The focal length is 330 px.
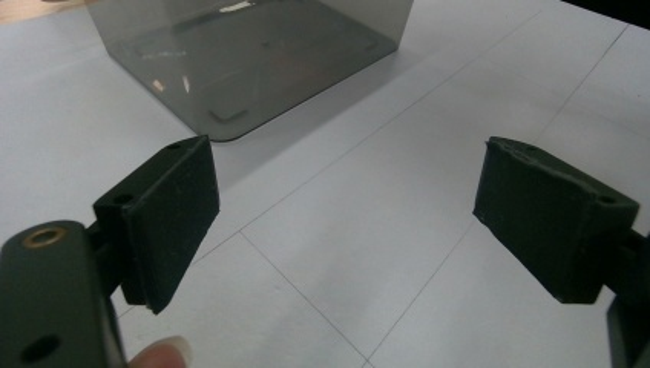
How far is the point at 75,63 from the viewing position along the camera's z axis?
262 millimetres

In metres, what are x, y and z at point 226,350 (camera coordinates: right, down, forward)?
(-0.043, 0.074, 0.145)

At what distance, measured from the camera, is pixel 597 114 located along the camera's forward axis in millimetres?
300

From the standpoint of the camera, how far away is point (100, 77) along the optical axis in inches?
10.02

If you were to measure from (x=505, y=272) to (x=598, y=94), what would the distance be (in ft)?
0.833

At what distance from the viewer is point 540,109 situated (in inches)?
11.69

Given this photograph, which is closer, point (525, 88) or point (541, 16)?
point (525, 88)

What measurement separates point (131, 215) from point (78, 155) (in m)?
0.179

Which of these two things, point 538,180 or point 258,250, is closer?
point 538,180

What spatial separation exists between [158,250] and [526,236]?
3.45 inches

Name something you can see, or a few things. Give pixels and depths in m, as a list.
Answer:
- box [253,52]: 0.192 m

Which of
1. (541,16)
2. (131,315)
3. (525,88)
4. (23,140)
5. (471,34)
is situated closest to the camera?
(131,315)

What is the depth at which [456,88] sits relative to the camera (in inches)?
11.91

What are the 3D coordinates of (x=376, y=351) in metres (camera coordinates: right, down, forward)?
(0.024, 0.078, 0.152)

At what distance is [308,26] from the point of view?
20.9 cm

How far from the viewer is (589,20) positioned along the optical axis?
429 millimetres

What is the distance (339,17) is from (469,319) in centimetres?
20.2

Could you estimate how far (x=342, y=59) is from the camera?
264 mm
